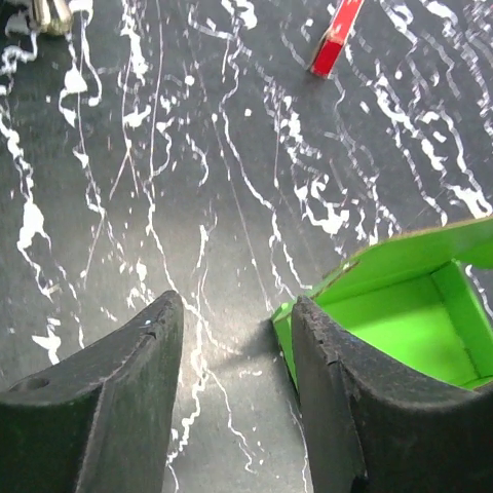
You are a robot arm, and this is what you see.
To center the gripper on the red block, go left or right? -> right
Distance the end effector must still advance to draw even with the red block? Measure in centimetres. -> 25 cm
